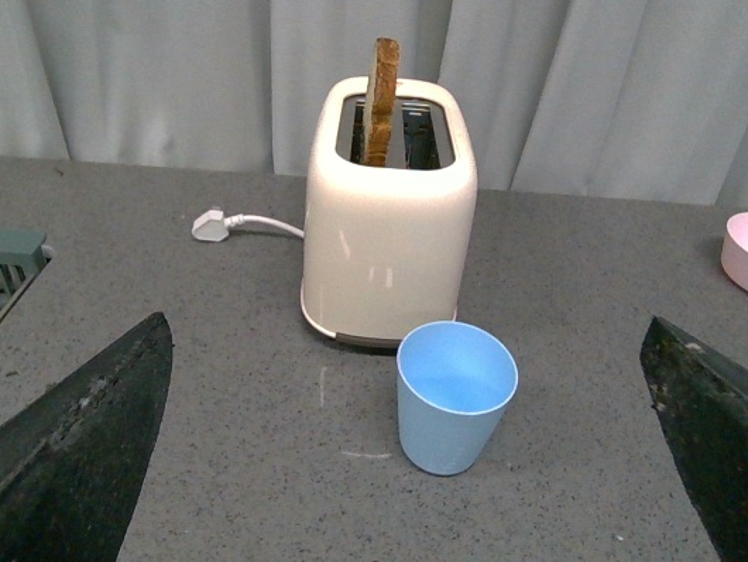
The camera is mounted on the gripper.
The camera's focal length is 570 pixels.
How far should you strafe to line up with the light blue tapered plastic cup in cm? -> right by 6.7
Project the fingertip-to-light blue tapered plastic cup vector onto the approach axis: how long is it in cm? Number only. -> 22.5
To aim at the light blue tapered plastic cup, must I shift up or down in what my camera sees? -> down
